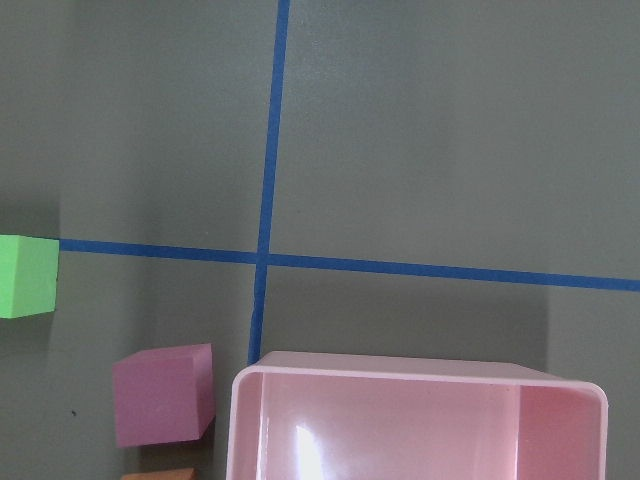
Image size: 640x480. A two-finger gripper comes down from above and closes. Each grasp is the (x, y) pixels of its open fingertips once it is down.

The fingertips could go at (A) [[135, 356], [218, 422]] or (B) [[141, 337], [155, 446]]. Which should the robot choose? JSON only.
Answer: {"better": "B", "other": "finger_hits_object"}

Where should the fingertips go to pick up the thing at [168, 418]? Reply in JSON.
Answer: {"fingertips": [[146, 336], [174, 444]]}

